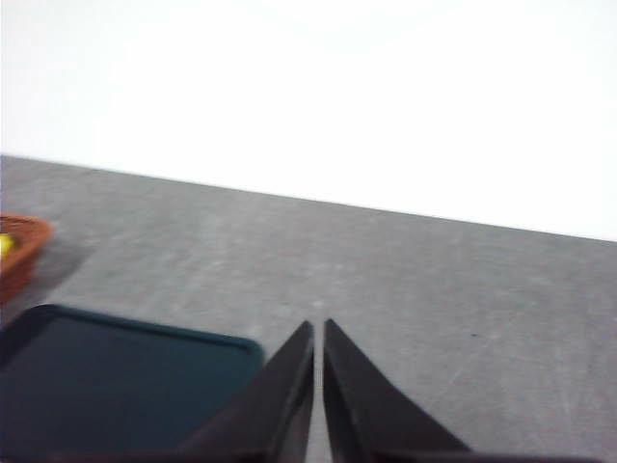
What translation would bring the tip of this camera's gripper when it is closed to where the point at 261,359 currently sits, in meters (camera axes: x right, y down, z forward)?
(-0.056, 0.101, 0.317)

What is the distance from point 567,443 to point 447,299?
0.671ft

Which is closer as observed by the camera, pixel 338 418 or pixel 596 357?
pixel 338 418

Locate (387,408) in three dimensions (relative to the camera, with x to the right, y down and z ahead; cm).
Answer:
(1.3, 3.2, 7.7)

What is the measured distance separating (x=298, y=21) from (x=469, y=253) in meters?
0.43

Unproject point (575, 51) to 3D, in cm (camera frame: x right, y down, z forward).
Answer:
(35.6, -24.6, 60.0)

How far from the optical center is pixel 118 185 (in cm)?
76.1

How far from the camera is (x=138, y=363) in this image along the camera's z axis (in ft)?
1.41

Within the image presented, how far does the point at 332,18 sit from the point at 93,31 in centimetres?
38.4

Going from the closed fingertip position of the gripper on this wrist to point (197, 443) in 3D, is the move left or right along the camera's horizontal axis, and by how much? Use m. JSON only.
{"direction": "left", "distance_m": 0.020}

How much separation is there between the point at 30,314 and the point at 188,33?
459 millimetres

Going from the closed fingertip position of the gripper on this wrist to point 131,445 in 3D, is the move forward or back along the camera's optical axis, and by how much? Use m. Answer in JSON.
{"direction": "forward", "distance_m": 0.233}

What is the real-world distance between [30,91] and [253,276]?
1.820 feet

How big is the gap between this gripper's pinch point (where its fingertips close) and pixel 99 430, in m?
0.33

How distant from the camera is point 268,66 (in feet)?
2.22

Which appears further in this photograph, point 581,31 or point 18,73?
point 18,73

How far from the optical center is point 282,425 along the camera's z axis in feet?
0.24

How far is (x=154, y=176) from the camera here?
0.80m

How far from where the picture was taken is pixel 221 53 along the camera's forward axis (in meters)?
0.68

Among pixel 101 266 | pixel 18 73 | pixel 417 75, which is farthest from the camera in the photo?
pixel 18 73

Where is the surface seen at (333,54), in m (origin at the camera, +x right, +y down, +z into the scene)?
(0.025, -0.264, 0.654)

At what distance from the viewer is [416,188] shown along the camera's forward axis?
73.1cm

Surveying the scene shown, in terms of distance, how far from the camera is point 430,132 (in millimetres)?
684

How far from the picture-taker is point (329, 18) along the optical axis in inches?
24.88

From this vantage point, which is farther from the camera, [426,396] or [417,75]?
[417,75]

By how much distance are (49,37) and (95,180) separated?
0.793 ft

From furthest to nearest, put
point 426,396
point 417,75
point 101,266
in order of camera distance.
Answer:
1. point 417,75
2. point 101,266
3. point 426,396
